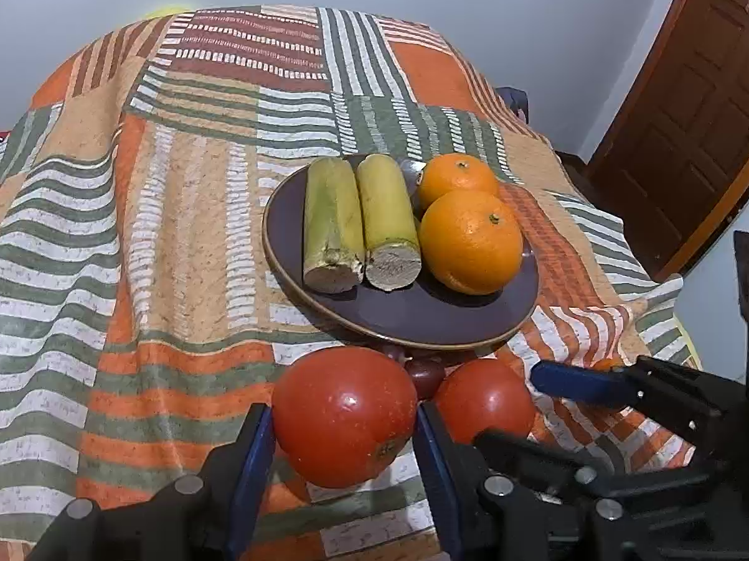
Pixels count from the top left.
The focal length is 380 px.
If a banner gradually covered the image from the bottom up, which of the tomato at (343, 403) or the small orange at (471, 235) would be hidden first? the tomato
Sorting the small orange at (471, 235) and the tomato at (343, 403) by pixel x in ascending order, which comes first, the small orange at (471, 235) or the tomato at (343, 403)? the tomato
Which of the tomato at (343, 403) or the small orange at (471, 235) does not have the other one to its right, from the camera's view? the small orange
For the small orange at (471, 235) and the tomato at (343, 403) to be equally far from the camera by moving only the tomato at (343, 403), should the tomato at (343, 403) go away from the camera or toward the camera? away from the camera
If the camera moved only as far as the tomato at (343, 403) is away, would it still fall short of the small orange at (471, 235)? yes
